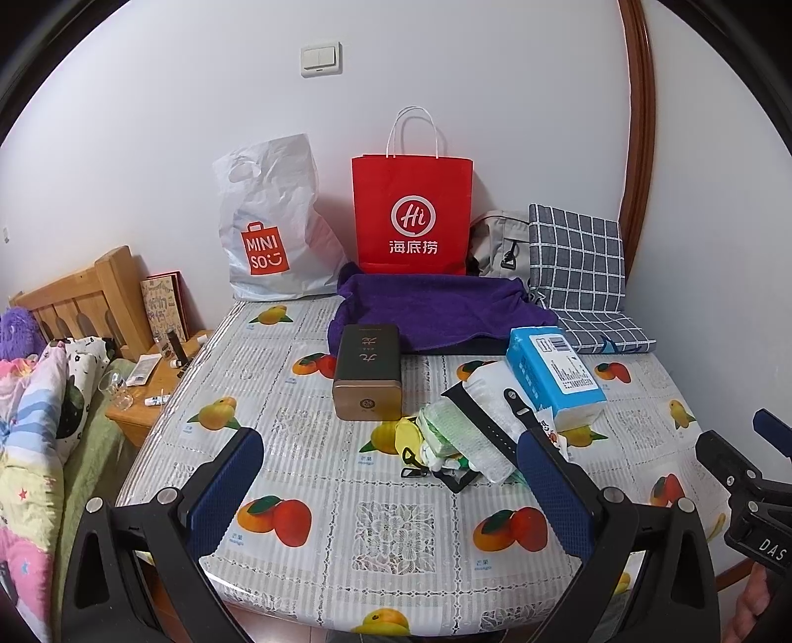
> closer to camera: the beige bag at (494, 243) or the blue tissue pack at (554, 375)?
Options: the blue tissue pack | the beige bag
the blue tissue pack
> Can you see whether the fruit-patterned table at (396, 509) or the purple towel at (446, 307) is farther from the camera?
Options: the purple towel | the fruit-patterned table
the purple towel
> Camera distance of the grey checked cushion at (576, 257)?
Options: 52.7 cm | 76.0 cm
52.7 cm
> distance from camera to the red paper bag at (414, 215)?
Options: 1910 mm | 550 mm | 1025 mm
550 mm
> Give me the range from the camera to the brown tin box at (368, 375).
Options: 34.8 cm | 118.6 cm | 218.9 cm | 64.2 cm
34.8 cm
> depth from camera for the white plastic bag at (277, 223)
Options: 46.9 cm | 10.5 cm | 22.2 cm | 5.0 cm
46.9 cm
